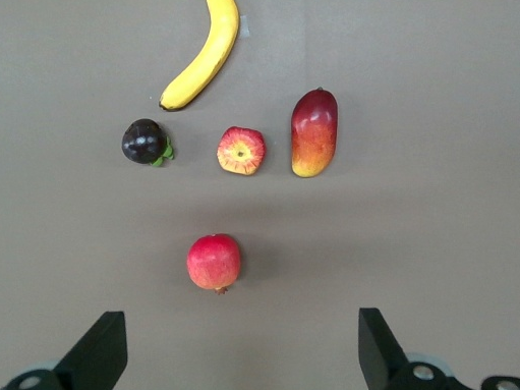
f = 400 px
If you traced a finger across the picture starting from its left side, would it hit the dark red-and-yellow mango-like fruit at 314,116 after the banana?
=> yes
Suppose the camera faces due south. Is the banana on the west or east side of the dark red-and-yellow mango-like fruit at 314,116?
=> east
